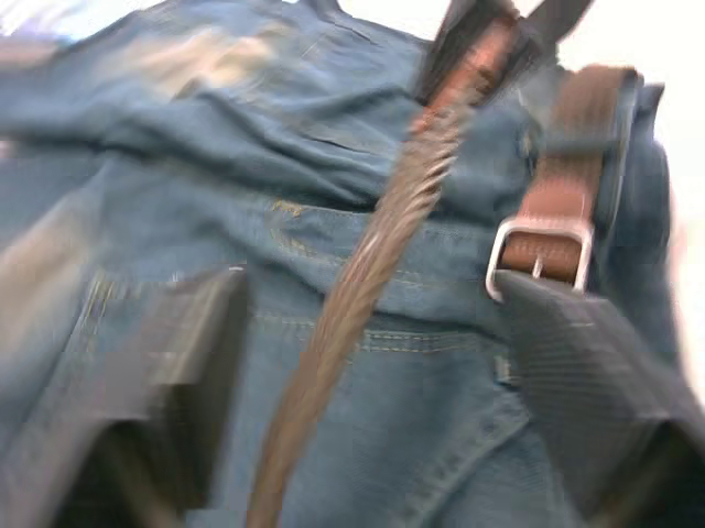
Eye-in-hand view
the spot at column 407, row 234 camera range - 0.100 metres.
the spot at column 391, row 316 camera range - 0.206 metres.
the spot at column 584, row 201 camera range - 0.215 metres.
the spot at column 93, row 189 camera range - 0.273 metres.
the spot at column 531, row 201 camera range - 0.228 metres.
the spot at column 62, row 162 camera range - 0.293 metres.
